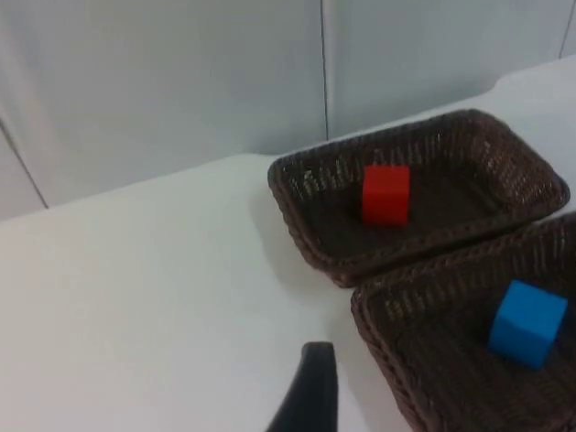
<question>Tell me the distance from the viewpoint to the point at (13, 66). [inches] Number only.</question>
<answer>23.9</answer>
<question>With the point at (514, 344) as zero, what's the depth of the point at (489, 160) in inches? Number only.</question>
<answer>7.2</answer>
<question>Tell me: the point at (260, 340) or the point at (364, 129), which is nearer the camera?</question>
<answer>point at (260, 340)</answer>
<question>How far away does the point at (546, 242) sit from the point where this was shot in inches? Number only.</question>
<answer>22.1</answer>
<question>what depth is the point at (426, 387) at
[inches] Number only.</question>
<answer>19.8</answer>
